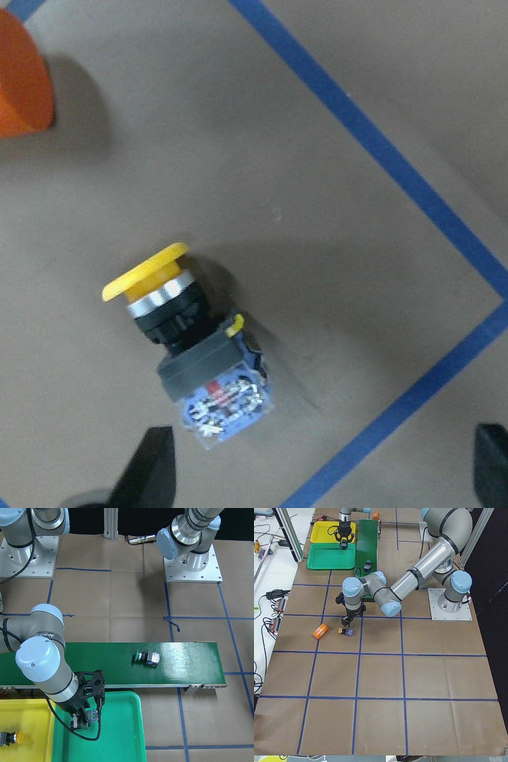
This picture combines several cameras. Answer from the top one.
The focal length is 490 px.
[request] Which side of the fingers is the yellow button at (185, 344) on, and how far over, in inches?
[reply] 2.1 to the left
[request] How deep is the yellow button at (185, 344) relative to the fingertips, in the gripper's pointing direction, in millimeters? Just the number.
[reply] 31
